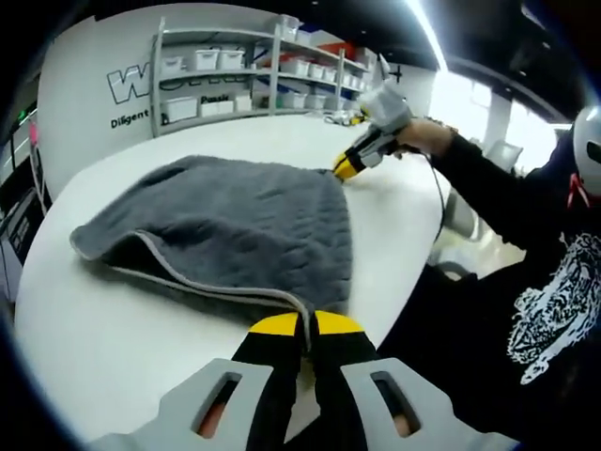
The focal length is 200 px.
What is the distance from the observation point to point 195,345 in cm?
10.9

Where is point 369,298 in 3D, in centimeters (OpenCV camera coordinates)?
(5.8, 6.4, 16.0)

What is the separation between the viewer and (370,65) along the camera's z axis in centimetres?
343.1

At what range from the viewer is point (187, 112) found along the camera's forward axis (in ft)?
5.809

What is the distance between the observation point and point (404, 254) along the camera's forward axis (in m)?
0.209

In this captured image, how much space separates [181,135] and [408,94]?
19.735 ft

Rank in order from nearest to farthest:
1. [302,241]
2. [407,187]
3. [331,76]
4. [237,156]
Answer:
[302,241], [407,187], [237,156], [331,76]

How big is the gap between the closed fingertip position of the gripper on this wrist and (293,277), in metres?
0.026

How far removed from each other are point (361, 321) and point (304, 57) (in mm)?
4083

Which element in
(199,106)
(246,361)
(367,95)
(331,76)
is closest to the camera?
(246,361)

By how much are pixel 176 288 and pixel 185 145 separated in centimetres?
62.0

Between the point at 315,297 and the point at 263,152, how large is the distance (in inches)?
16.72

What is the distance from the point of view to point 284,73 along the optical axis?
85.09 inches

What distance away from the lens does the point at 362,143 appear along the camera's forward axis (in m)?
0.322

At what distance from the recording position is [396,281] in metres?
0.176

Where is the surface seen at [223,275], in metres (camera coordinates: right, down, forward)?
(-0.063, 0.040, 0.146)

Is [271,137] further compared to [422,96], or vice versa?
[422,96]

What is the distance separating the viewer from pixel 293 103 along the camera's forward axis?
107.03 inches

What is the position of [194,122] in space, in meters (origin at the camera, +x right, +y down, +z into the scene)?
(-1.257, -1.184, 1.834)

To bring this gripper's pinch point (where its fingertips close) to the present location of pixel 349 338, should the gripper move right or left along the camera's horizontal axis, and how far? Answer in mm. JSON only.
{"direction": "right", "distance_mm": 23}

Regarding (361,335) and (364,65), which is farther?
(364,65)

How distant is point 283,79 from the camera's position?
2.835 metres

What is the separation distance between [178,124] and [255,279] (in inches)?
91.98

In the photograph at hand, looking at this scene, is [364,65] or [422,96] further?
[422,96]

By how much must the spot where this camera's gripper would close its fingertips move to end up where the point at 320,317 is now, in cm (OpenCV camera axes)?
(1.2, -0.1, -2.4)

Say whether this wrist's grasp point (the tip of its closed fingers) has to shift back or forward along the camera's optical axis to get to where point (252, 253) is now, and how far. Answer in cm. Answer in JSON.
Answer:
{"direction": "forward", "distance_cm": 3.5}

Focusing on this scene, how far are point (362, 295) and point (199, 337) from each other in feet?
0.452
